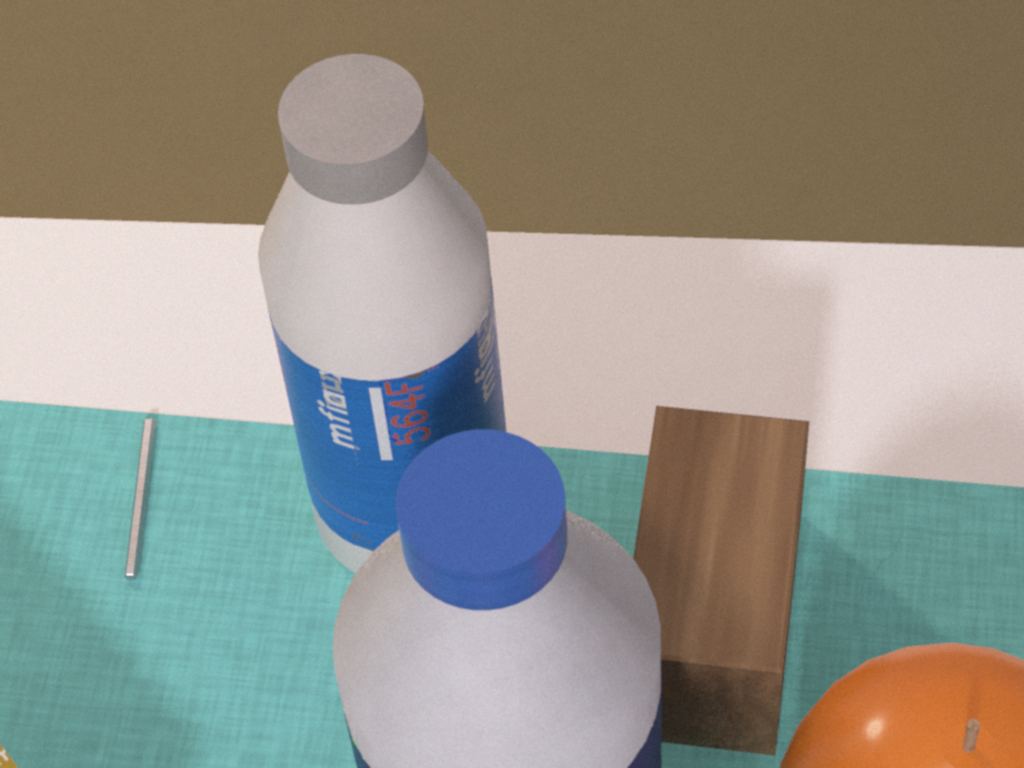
The extra depth of pixel (428, 407) over pixel (486, 510) is 12 cm.
The extra depth of pixel (229, 318) over the bottle located at (374, 295) is 14 cm.
The extra depth of pixel (150, 4) over the block located at (722, 570) is 116 cm.
The extra depth of pixel (544, 443) over pixel (794, 750) is 11 cm.
